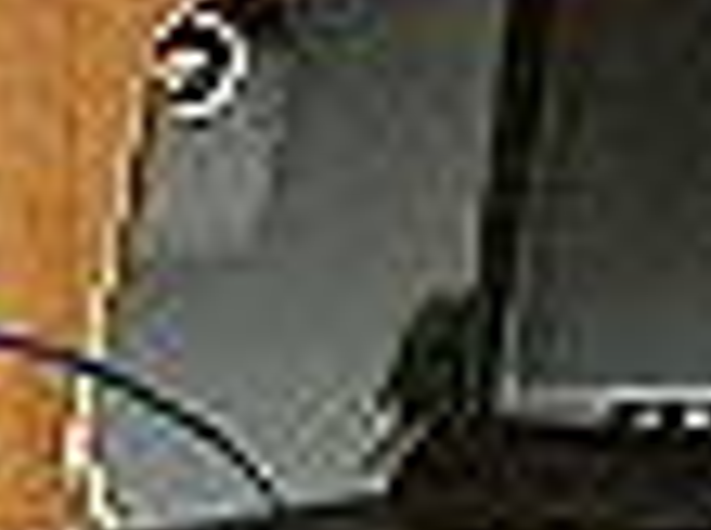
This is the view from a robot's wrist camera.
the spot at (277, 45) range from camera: 599 mm
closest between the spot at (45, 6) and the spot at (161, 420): the spot at (161, 420)
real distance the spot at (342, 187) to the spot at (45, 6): 646 mm
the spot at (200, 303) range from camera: 597 mm
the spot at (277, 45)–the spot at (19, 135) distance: 576 mm
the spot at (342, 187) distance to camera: 559 mm
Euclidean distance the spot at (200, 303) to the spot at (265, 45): 130 mm
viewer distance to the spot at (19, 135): 1120 mm
